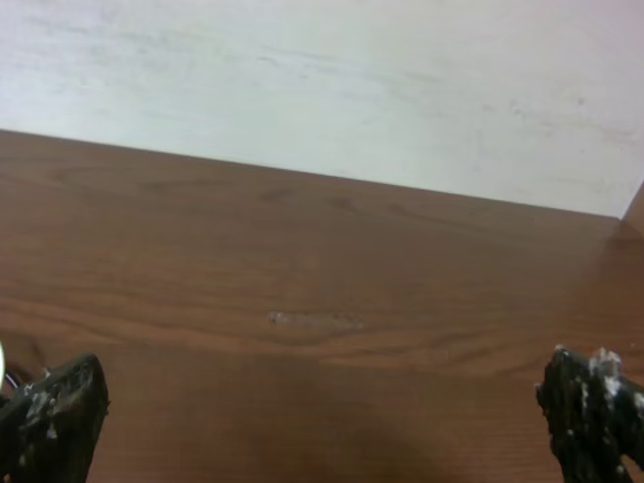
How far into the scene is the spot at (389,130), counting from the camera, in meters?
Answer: 0.59 m
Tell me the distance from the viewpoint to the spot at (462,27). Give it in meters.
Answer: 0.52 m
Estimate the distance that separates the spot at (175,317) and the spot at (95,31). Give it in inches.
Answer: 15 in
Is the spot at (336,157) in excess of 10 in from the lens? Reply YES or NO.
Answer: YES
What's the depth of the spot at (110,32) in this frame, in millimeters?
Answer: 504 mm
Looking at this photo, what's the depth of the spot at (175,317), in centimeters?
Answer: 34 cm
